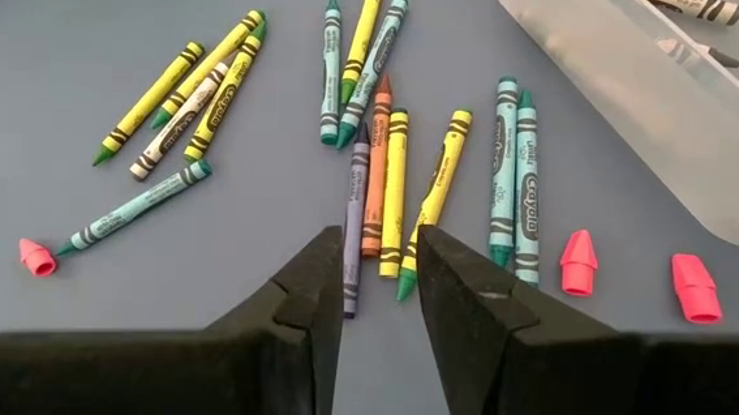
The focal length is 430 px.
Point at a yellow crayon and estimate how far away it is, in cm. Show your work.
Position in the image: (120, 135)
Endpoints: (93, 165), (199, 44)
Size in the image = sqrt((199 - 93)^2 + (165 - 44)^2) = 161 px
Physical size ≈ 9.1 cm
Distance from the camera = focal length * physical size / size in the image = 430 * 9.1 / 161 = 24.3 cm
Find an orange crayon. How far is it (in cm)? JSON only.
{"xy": [372, 230], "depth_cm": 18.6}
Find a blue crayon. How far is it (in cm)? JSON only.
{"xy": [377, 56], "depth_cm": 21.9}
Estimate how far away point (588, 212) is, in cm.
17.5
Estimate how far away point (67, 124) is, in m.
0.256
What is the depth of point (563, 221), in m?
0.176
